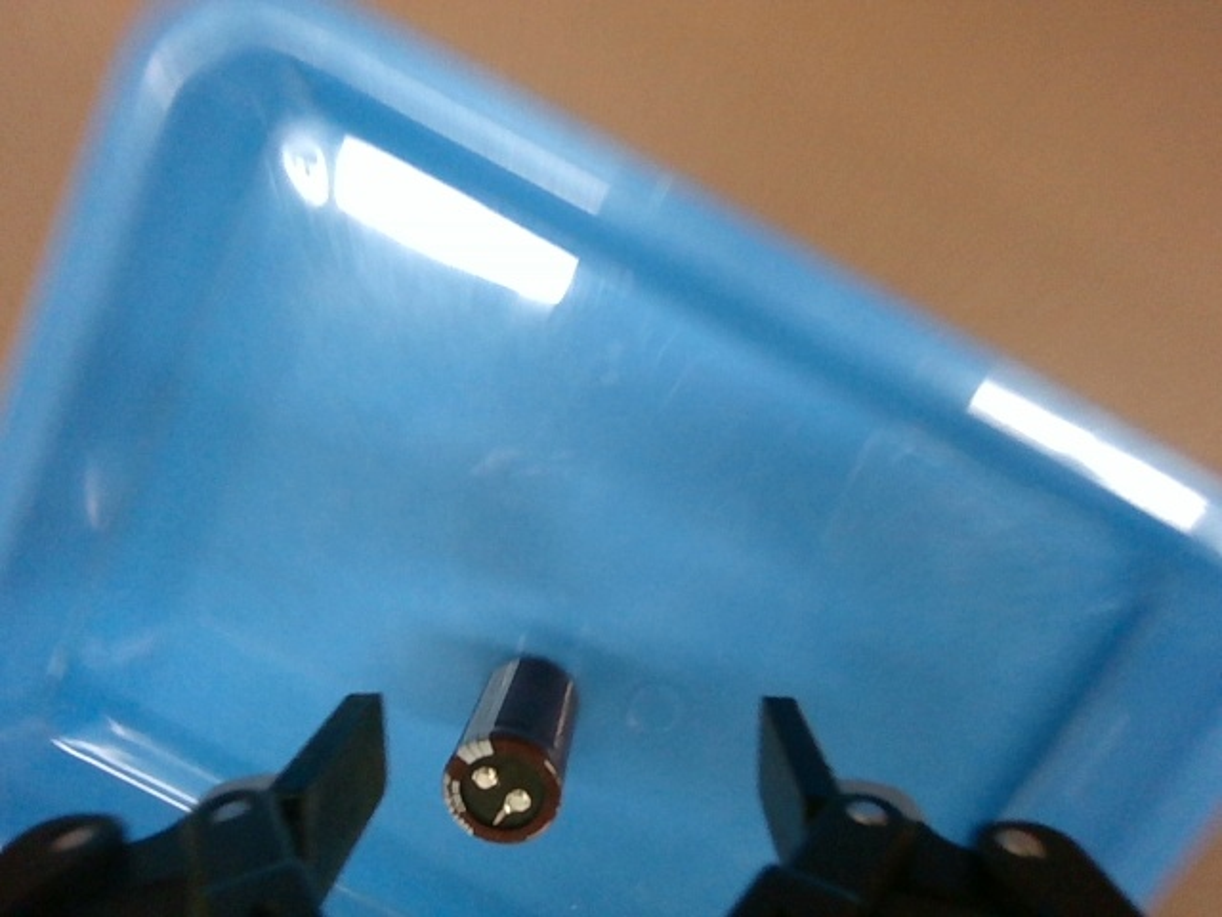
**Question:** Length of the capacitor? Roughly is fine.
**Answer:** It's about 2 inches long.

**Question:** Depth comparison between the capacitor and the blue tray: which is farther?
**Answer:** The more distant is the blue tray.

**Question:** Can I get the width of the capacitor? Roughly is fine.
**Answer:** About 1 inch, judging by the image.

